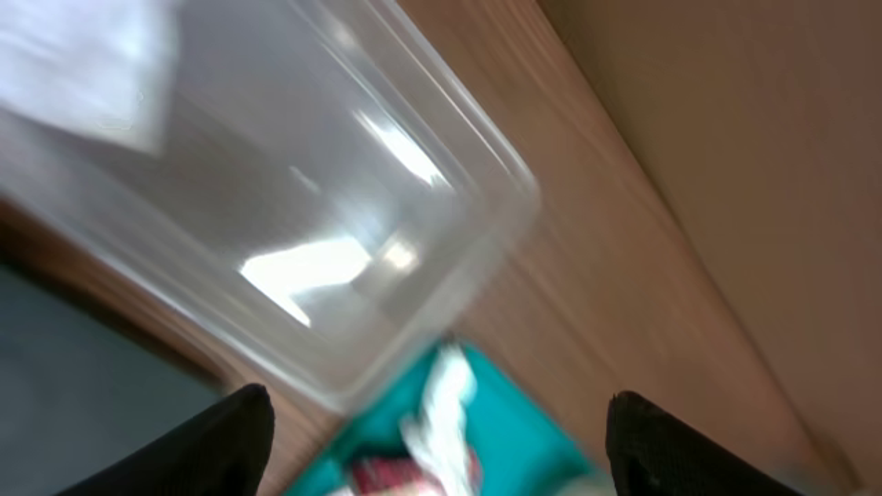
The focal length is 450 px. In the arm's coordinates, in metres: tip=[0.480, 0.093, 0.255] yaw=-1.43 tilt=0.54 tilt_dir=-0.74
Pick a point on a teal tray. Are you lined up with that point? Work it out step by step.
Teal tray: pixel (531, 456)
Where the gripper would land: (294, 255)
Offset right in the picture ≈ 0.214 m
Offset up in the picture ≈ -0.210 m
Picture right, in the arm's axes = (cos(yaw), sin(yaw)) = (cos(-1.43), sin(-1.43)) = (0.140, -0.990)
Picture up, in the arm's axes = (-sin(yaw), cos(yaw)) = (0.990, 0.140)
Move = offset right × picture right + offset up × picture up = 0.214 × (0.140, -0.990) + (-0.210) × (0.990, 0.140) = (-0.178, -0.241) m
Goal = tip + move = (0.480, 0.093) + (-0.178, -0.241) = (0.302, -0.148) m
Length of the move = √((-0.178)² + (-0.241)²) = 0.300 m
Lined up (within 0.02 m)? 0.300 ≥ 0.02, so no
